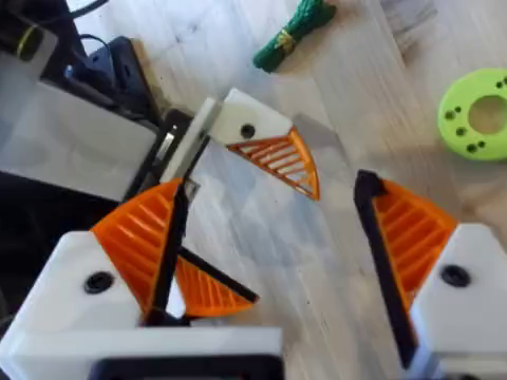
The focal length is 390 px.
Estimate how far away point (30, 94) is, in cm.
20.7
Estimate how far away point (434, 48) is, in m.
0.40
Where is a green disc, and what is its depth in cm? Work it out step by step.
Position in the image: (505, 83)
Edges: (491, 69), (491, 159)
Apparent span = 159 - 69 = 90 px
Physical span ≈ 8.6 cm
Distance from the camera = focal length × physical span / apparent span = 390 × 8.6 / 90 = 37.3 cm
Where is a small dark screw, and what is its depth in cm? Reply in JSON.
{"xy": [246, 128], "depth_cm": 28.2}
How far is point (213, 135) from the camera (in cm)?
28.3
